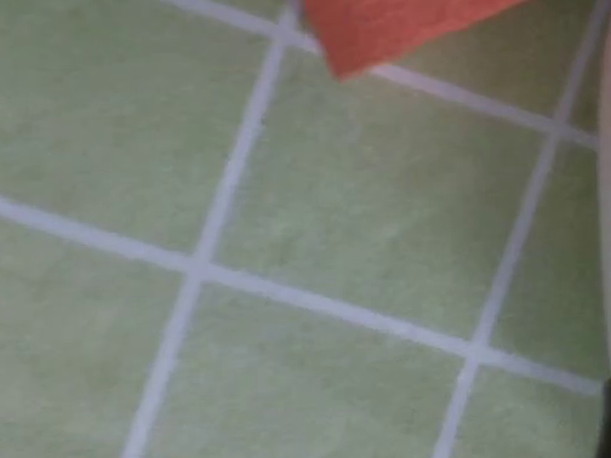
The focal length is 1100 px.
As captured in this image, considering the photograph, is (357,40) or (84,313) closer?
(357,40)

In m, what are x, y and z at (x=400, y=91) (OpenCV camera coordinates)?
(0.015, -0.023, 0.179)

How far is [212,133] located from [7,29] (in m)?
0.035

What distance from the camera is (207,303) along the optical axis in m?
0.185

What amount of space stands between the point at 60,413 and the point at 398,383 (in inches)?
2.12

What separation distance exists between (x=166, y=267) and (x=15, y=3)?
4.7 centimetres

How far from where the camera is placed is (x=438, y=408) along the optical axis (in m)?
0.184

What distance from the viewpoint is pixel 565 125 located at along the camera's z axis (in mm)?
178

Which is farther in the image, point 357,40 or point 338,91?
point 338,91

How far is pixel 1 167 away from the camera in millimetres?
185

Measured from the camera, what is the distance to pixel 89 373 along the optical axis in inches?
7.34

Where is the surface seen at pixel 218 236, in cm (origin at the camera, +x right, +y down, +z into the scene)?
(-1.4, 0.1, 18.3)

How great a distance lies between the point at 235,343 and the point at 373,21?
0.210ft

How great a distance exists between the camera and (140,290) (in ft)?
0.607

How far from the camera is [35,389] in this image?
0.187 m

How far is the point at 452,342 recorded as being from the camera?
18.3 cm

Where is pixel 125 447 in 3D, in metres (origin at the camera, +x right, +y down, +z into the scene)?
(-0.028, 0.035, 0.187)

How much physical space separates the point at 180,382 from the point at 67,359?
18 mm

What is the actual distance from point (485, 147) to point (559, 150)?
0.012 m

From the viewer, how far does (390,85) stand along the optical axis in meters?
0.179

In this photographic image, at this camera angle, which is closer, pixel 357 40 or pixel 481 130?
pixel 357 40
